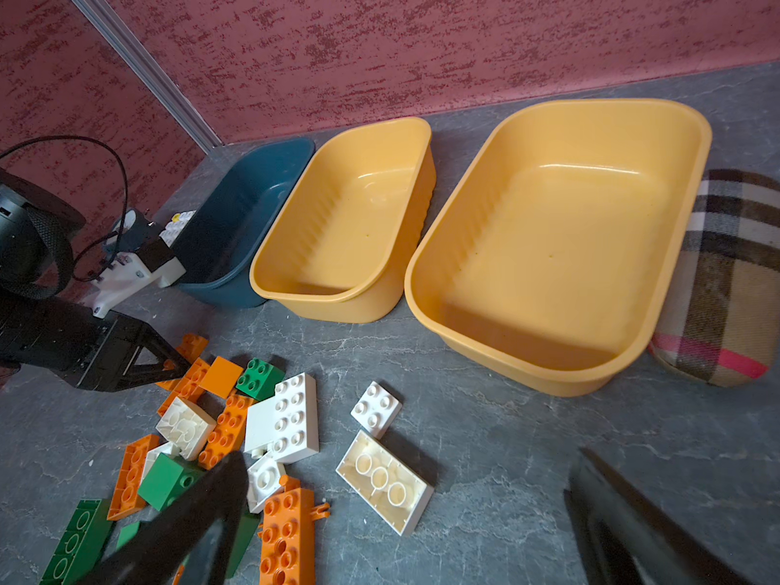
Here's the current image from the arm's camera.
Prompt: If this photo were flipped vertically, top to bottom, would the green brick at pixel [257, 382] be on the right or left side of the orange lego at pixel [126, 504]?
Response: right

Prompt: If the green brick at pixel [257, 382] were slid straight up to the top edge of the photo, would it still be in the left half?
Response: yes

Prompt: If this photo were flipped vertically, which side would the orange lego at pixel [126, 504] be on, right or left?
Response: left

